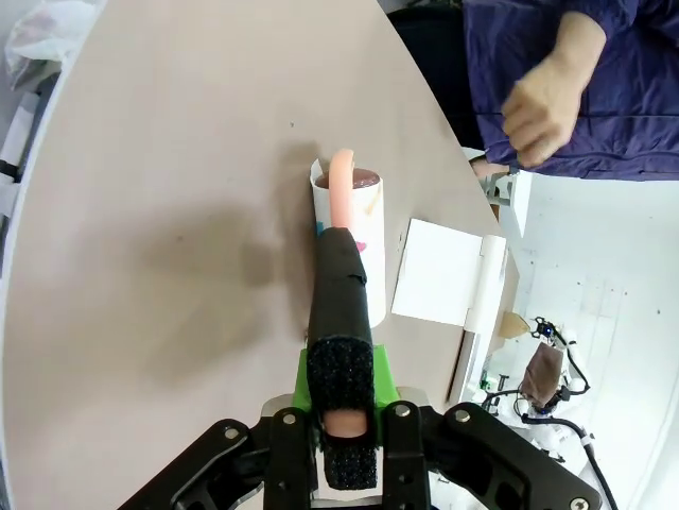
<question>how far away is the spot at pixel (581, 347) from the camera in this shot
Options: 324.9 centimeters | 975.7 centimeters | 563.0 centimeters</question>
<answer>324.9 centimeters</answer>
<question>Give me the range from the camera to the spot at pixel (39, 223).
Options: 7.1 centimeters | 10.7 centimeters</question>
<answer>10.7 centimeters</answer>
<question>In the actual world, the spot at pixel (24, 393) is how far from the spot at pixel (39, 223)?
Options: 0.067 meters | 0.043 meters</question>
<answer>0.067 meters</answer>
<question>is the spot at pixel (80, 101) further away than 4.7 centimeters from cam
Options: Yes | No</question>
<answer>Yes</answer>
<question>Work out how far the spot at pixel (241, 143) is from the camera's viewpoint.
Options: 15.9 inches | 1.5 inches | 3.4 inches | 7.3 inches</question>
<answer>7.3 inches</answer>
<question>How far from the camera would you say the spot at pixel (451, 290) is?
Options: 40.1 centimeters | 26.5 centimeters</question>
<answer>40.1 centimeters</answer>
